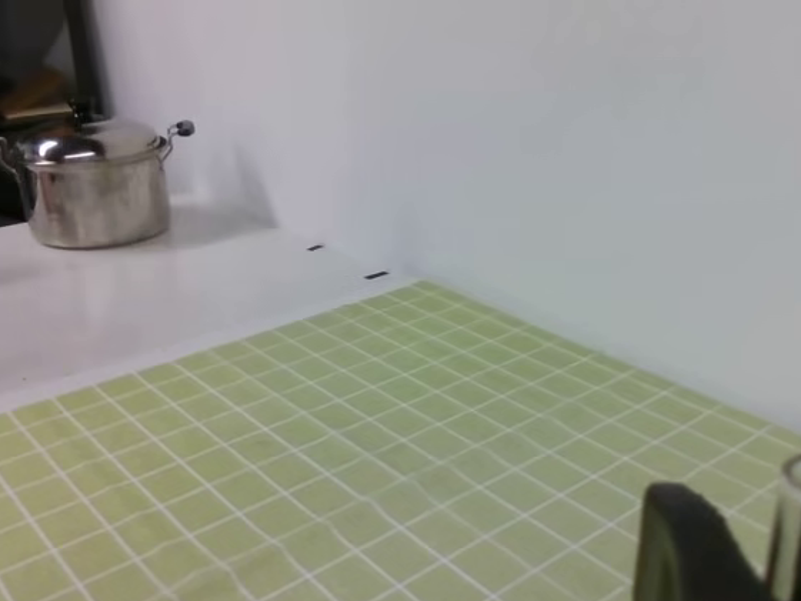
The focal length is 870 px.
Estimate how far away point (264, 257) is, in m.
1.195
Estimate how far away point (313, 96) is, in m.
1.161
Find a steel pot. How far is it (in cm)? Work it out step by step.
Position in the image: (90, 179)
Edges: (92, 123), (92, 247)
Size in the image = 247 - 123 = 124 px
Physical size: about 18.1 cm
Depth = focal length * physical size / size in the image = 870 * 18.1 / 124 = 127.0 cm
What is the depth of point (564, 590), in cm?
55.8
